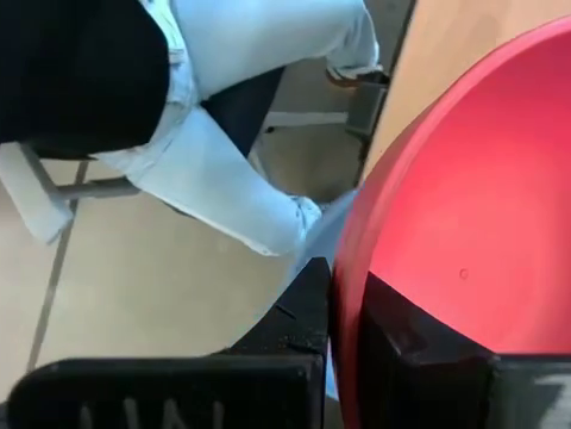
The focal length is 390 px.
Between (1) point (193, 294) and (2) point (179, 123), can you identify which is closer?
(2) point (179, 123)

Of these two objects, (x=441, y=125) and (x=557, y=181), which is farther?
(x=557, y=181)

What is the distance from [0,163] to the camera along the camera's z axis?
74.2 centimetres

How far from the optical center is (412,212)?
12.9 cm

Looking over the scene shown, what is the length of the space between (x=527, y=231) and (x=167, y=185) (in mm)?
698

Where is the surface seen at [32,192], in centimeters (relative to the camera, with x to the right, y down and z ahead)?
(-45.5, -4.0, 71.7)

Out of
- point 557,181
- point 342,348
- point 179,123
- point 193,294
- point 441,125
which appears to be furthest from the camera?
point 193,294

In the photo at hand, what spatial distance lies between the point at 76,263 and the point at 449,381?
6.455ft

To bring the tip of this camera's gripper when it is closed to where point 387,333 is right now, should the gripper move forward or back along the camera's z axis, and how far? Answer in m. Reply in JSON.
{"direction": "back", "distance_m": 0.045}

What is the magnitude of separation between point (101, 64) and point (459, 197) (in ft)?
1.926

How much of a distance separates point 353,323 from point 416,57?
11.32 inches

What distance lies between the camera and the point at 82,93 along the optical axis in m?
0.570

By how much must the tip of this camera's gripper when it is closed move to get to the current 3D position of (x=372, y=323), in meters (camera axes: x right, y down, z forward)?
(-0.001, 0.001, -0.039)

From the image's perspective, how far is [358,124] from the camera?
324 millimetres

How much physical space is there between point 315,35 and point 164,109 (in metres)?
0.312

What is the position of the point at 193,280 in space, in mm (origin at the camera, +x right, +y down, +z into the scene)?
(-334, 240, 1429)

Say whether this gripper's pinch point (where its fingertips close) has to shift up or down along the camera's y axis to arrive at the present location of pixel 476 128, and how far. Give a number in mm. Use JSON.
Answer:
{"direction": "up", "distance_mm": 46}

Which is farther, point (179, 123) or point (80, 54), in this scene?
point (179, 123)

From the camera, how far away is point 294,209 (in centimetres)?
82.3

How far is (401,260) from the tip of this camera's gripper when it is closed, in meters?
0.033

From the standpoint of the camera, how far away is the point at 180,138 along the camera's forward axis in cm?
73.6

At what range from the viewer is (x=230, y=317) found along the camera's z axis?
1.344 metres

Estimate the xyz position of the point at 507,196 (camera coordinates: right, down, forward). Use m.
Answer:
(0.081, -0.007, 0.137)

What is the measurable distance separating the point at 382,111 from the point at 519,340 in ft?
0.728

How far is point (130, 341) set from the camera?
1577mm

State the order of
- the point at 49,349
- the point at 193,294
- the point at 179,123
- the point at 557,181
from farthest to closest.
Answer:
the point at 49,349 > the point at 193,294 > the point at 179,123 > the point at 557,181

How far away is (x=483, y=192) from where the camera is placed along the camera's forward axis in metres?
0.135
